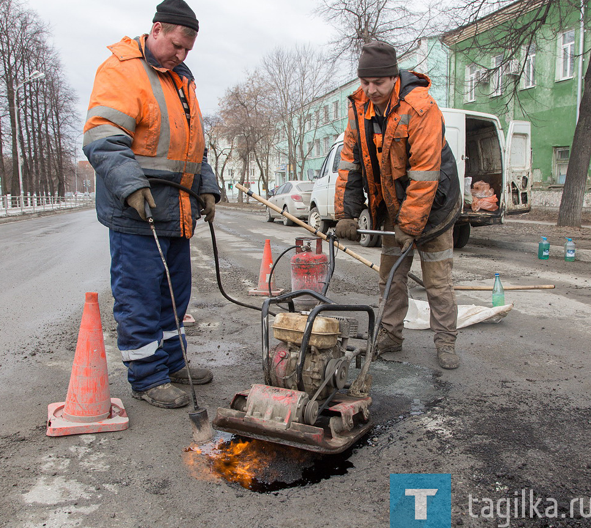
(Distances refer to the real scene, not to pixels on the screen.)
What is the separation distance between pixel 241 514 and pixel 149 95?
2328 millimetres

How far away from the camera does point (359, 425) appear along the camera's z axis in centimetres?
277

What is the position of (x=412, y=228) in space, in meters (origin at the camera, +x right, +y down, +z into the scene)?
(0.80, -0.24, 3.53)

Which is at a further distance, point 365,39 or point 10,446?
point 365,39

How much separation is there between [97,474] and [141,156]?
1776 mm

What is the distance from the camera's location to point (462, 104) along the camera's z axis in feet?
85.2

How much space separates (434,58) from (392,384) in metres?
26.3

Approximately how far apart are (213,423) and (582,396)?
2.29 metres

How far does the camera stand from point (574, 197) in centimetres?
1296

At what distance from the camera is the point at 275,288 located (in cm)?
666

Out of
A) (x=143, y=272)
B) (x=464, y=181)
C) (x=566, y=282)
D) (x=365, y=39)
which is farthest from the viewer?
(x=365, y=39)

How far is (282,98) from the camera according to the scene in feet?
124

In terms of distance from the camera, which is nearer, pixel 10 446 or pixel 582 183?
pixel 10 446

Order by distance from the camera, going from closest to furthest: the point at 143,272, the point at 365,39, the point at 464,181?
the point at 143,272, the point at 464,181, the point at 365,39

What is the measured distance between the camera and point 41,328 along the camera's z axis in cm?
504

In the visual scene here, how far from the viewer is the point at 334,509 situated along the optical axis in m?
2.11

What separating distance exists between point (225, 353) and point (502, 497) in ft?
8.21

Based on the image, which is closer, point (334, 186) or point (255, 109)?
point (334, 186)

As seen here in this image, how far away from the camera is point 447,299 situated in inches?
155

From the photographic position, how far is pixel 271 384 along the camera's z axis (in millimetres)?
2720

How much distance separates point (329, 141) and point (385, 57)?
141 feet

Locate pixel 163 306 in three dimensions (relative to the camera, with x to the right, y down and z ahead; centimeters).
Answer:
(-88, 28, 346)

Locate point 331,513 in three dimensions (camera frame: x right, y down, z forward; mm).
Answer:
(145, 1001, 2082)
